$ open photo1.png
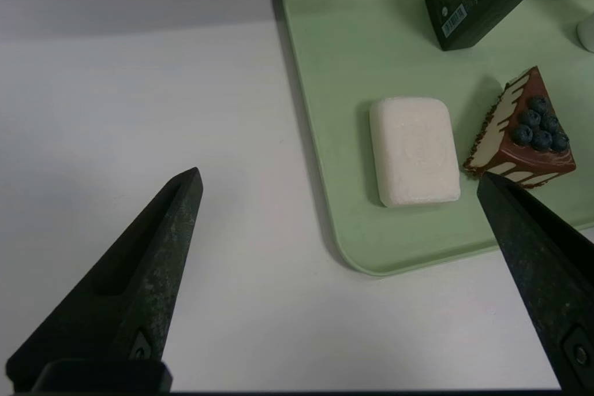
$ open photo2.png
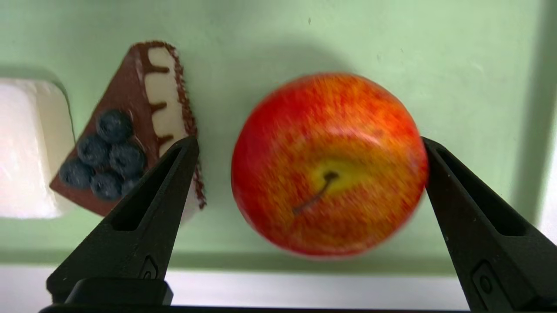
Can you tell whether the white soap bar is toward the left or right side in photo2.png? left
